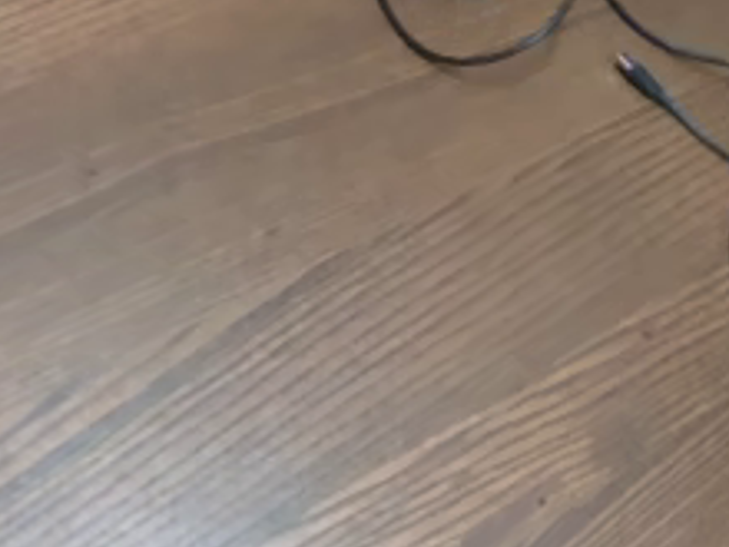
point (531, 174) ↔ point (180, 323) distance (millimetres) = 249
point (18, 207) depth value (millimetres) = 600
distance from camera to point (67, 77) (millimetres) = 652
viewer distance to point (326, 356) (millimetres) = 593
